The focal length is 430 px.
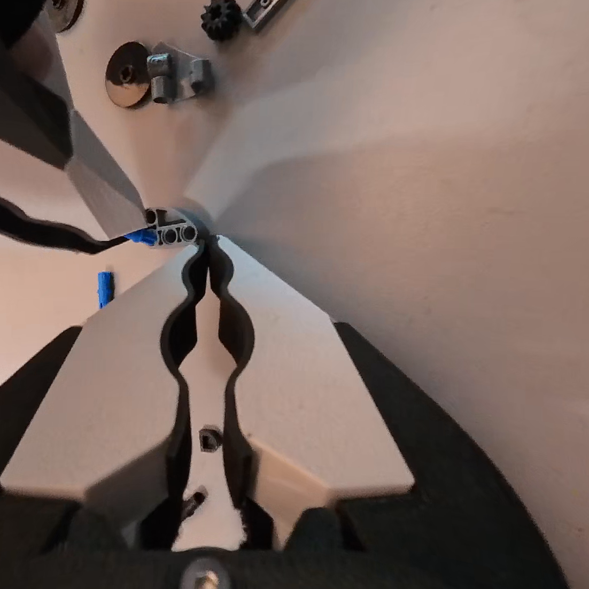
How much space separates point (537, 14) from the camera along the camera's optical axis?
4.68 inches

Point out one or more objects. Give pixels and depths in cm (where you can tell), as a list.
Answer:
- grey connector (180, 79): 14.7 cm
- white table (419, 274): 13.2 cm
- black gear (219, 23): 13.5 cm
- beam (171, 230): 15.0 cm
- blue pin (140, 235)

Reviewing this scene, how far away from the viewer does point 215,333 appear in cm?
15.4

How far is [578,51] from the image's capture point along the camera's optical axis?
11.7cm

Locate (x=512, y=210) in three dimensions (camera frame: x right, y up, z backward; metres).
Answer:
(0.053, 0.021, -0.124)

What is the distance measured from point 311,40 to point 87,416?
0.413 feet

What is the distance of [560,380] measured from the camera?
0.408 ft

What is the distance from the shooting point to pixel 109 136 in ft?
0.531

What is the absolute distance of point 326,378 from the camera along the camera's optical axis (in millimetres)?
85

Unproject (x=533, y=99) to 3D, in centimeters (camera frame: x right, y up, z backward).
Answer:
(5.6, 4.8, -12.1)

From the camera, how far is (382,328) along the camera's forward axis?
0.136 metres

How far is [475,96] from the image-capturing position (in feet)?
0.407

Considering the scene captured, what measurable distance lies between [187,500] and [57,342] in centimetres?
10.5
